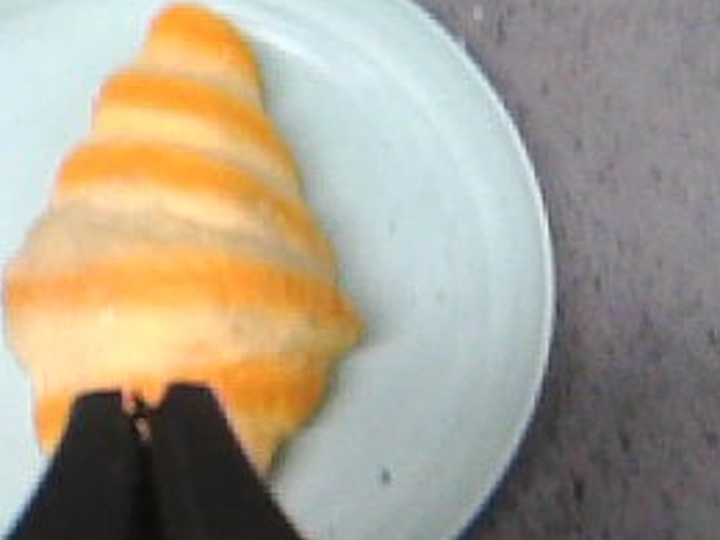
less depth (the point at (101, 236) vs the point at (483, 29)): The point at (101, 236).
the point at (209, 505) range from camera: 93 mm.
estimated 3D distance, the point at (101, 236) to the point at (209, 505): 221 mm.
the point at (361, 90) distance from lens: 370 mm.
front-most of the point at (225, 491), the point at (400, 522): The point at (225, 491).
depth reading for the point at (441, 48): 355 mm.
